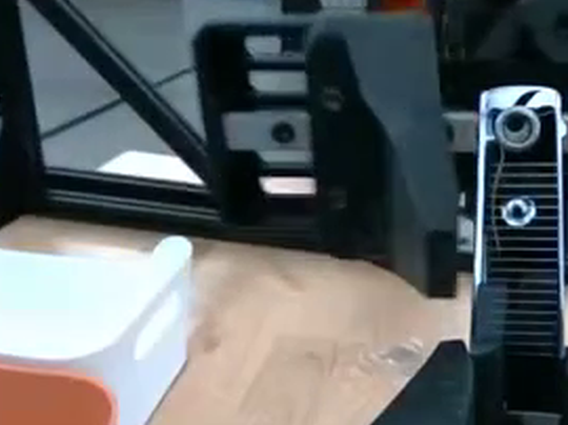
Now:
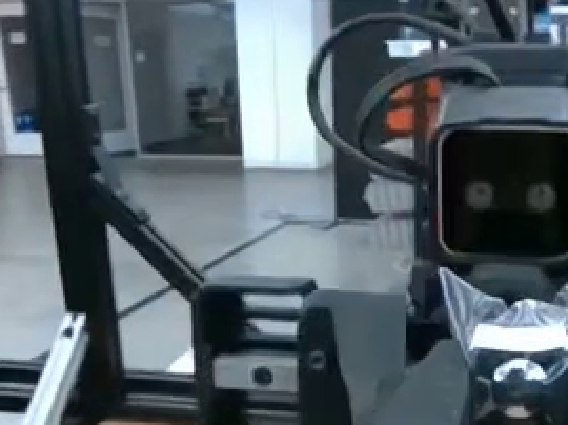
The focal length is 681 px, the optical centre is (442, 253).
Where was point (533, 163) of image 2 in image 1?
moved
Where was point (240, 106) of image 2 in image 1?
out of view
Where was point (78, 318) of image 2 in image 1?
out of view
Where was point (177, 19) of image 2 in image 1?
out of view
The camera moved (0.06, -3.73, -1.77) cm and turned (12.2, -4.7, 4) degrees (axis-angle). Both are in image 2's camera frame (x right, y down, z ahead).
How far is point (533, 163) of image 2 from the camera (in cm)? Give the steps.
Same point in image 1: it moved, so can't triangulate
Depth ≈ 20.1 cm
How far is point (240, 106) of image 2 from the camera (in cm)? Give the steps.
Same point in image 1: out of view, so can't triangulate
Depth ≈ 495.8 cm
